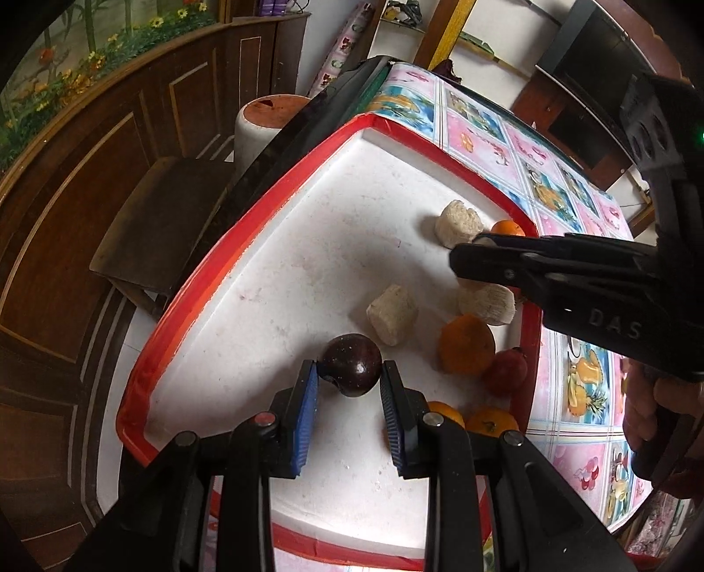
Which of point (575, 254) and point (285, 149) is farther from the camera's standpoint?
point (285, 149)

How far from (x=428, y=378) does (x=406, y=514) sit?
0.085 metres

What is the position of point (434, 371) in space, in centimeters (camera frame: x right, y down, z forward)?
(5.1, 4.5, 15.5)

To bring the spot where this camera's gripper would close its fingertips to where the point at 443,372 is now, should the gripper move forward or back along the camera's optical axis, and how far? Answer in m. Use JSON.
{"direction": "forward", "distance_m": 0.026}

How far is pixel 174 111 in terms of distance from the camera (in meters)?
0.627

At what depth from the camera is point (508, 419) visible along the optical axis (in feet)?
0.411

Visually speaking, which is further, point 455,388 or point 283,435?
point 455,388

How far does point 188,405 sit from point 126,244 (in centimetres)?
51.9

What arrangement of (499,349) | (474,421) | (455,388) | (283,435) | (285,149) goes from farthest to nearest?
(285,149)
(499,349)
(455,388)
(474,421)
(283,435)

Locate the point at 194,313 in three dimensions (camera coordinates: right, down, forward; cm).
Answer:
(-7.6, 0.8, 11.8)

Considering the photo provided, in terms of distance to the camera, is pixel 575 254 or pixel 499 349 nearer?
pixel 575 254

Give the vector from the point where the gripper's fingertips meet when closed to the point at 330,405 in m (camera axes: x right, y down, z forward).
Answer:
(-0.009, 0.021, 0.001)

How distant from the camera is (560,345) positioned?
0.663 ft

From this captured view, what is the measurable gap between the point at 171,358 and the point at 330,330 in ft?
0.284

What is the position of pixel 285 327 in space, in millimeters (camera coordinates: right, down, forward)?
(-34, 16, 142)

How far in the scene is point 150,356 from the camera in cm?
9.4

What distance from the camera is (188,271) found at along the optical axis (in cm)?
15.6

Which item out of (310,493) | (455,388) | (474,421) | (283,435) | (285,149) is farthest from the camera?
(285,149)

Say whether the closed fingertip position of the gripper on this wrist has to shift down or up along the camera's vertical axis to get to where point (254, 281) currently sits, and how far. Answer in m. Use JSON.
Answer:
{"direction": "up", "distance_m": 0.044}

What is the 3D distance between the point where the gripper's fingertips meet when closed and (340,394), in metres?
0.017

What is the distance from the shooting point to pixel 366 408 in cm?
13.6

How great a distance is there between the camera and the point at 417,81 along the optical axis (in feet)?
1.146

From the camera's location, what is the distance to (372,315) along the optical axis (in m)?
0.139

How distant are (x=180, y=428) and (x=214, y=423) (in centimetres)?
1.9

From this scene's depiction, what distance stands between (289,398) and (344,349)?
0.030 metres

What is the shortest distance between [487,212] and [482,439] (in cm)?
23.1

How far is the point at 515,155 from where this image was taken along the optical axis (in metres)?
0.347
